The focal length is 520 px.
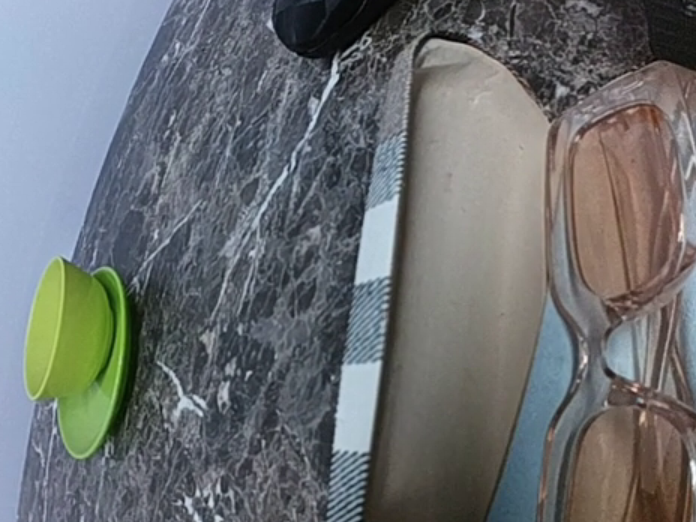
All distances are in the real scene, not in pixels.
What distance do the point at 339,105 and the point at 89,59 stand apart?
0.426 m

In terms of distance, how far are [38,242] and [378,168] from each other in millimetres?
540

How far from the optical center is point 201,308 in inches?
11.23

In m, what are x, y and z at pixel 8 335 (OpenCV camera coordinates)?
(-0.393, 0.084, 0.502)

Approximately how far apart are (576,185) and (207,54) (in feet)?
1.149

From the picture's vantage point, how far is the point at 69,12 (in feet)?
1.587

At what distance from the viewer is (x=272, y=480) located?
208 millimetres

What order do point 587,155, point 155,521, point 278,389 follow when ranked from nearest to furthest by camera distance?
point 587,155
point 278,389
point 155,521

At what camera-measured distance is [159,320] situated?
1.054 feet

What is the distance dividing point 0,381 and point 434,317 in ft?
1.941

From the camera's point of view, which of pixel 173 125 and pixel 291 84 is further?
pixel 173 125

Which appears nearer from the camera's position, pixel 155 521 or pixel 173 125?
pixel 155 521

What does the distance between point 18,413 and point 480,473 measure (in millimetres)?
607

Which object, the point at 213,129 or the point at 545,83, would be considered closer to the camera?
the point at 545,83

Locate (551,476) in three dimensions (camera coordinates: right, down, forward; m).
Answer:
(0.048, 0.050, 0.107)

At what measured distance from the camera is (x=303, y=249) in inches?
9.23

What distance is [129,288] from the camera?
0.371m

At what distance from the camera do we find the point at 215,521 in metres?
0.228

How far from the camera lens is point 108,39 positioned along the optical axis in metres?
0.521

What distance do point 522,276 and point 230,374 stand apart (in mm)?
168

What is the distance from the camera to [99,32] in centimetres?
51.2

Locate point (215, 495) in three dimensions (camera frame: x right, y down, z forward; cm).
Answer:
(-6.6, 11.7, 23.3)

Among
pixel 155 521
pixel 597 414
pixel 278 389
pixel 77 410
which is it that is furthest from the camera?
pixel 77 410
